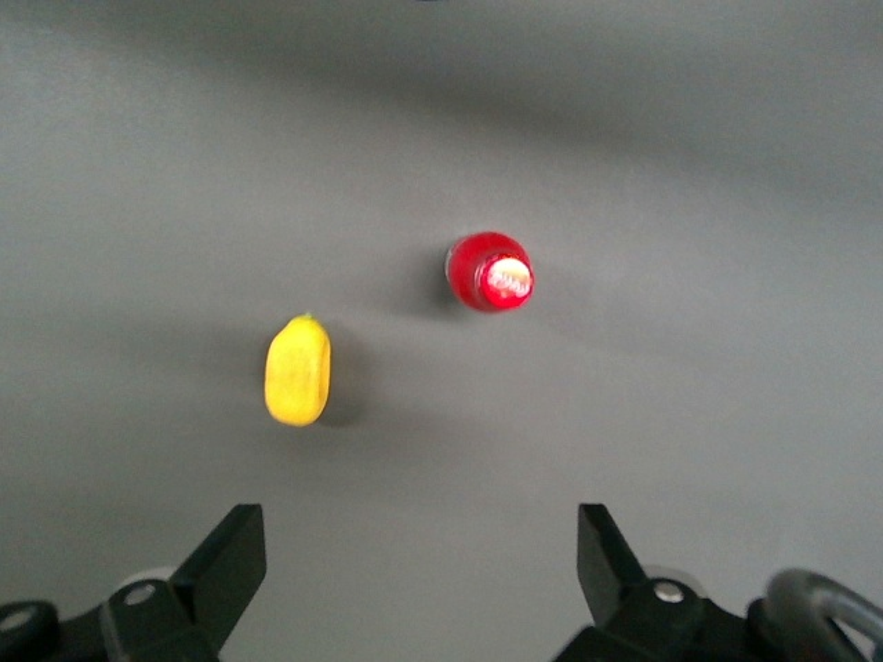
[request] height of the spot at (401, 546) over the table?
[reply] 0.0 in
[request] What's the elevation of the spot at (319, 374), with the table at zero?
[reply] 1.6 in
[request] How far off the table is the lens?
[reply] 17.1 in
